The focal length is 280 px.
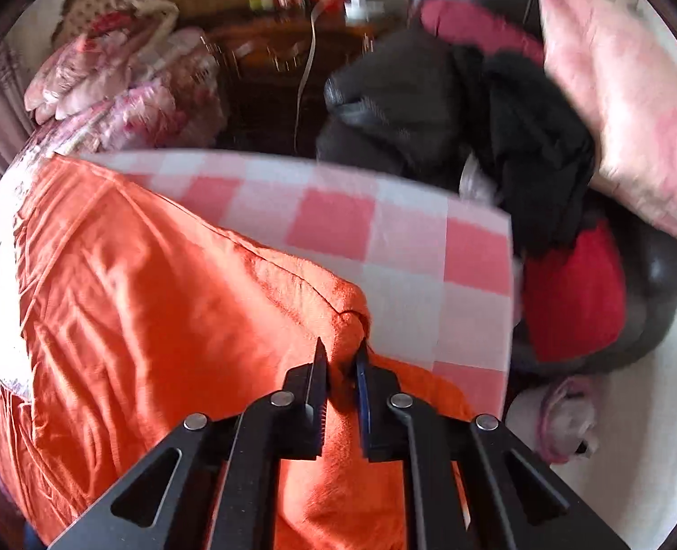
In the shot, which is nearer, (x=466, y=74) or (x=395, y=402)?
(x=395, y=402)

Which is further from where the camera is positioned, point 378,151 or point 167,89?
point 167,89

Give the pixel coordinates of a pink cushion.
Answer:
[628, 107]

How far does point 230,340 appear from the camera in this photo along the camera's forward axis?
15.9 centimetres

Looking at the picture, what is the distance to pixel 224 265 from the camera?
0.574ft

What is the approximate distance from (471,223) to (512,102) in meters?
0.258

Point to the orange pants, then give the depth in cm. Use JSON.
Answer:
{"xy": [158, 318], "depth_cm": 15.8}

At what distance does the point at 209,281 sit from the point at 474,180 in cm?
36.2

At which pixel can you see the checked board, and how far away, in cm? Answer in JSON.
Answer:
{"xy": [405, 250], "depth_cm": 19.2}

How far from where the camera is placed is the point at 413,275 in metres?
0.184

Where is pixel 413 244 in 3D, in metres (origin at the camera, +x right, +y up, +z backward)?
(0.054, 0.022, -0.194)

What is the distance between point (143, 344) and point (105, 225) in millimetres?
141

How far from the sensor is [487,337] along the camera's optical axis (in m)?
0.166

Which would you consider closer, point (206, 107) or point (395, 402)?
point (395, 402)

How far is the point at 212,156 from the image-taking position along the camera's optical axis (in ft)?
0.773

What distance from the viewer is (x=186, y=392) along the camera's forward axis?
0.461 ft

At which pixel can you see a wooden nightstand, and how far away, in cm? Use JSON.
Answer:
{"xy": [266, 85], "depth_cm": 69.6}

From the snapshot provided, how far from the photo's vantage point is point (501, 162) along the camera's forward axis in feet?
0.987

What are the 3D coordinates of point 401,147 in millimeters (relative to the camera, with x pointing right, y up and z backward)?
(80, 163, -321)

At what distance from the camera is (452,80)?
1.040 ft

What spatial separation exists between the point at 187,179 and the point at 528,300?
42.8cm
